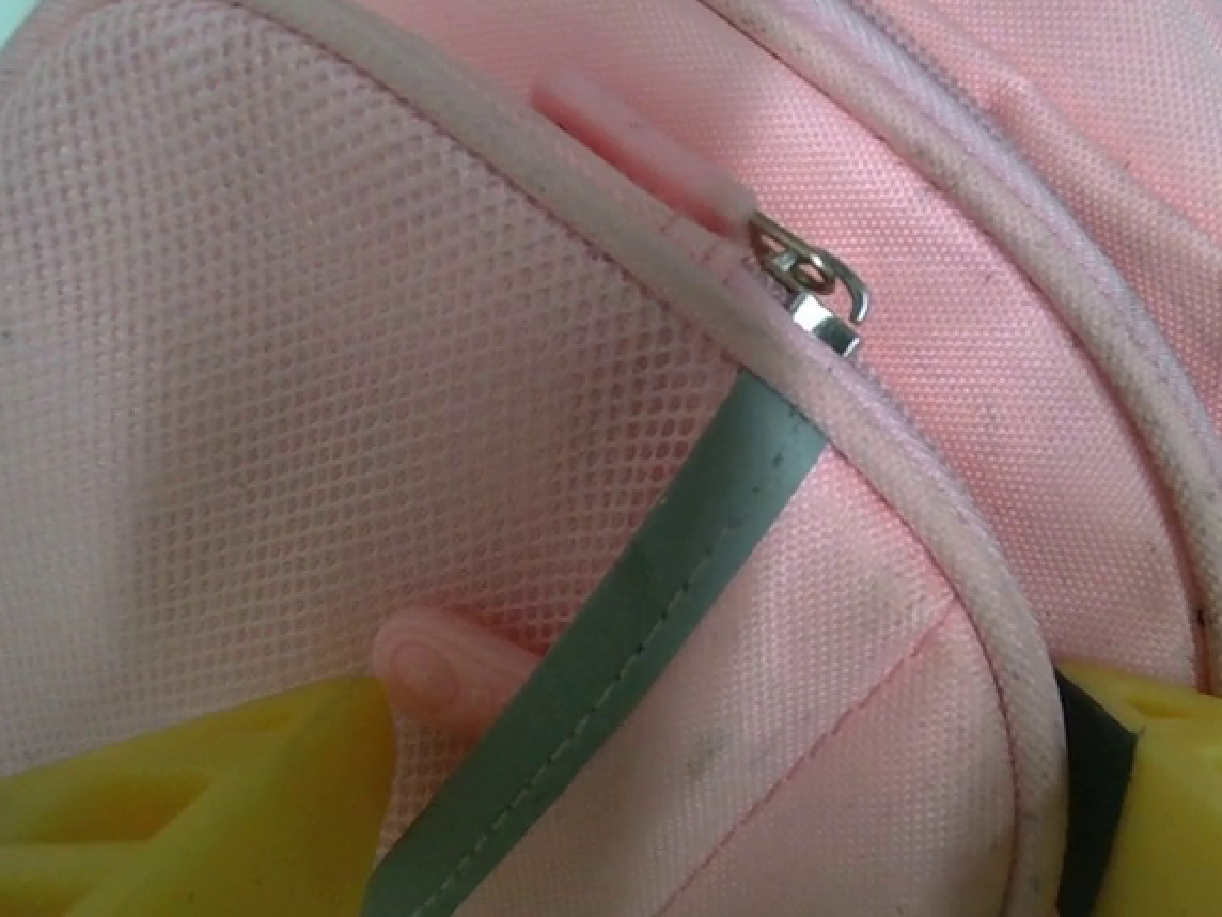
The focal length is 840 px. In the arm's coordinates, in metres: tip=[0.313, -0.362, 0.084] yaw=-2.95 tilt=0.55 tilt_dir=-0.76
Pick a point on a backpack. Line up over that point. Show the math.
Backpack: pixel (962, 148)
Where the gripper would land: (707, 710)
Gap right in the image ≈ 0.028 m
Gap up in the image ≈ 0.060 m
Image right, in the arm's axes = (cos(yaw), sin(yaw)) = (cos(-2.95), sin(-2.95)) = (-0.982, -0.190)
Image up, in the arm's axes = (-sin(yaw), cos(yaw)) = (0.190, -0.982)
Move = gap right × image right + gap up × image up = 0.028 × (-0.982, -0.190) + 0.060 × (0.190, -0.982) = (-0.016, -0.064) m
Target = tip + move = (0.313, -0.362) + (-0.016, -0.064) = (0.297, -0.426) m
Length of the move = √((-0.016)² + (-0.064)²) = 0.066 m
Lined up already (within 0.02 m)? 0.066 ≥ 0.02, so no
